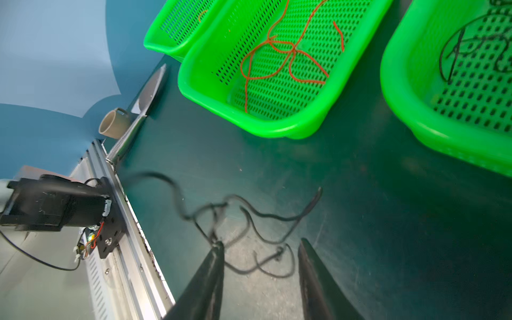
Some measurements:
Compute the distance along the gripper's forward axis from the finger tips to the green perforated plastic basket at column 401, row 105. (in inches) 2.8 inches.
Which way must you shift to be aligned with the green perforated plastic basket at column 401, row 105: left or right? Right.
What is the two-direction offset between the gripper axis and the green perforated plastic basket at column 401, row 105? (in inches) Right 4.2 inches / up 2.2 inches.
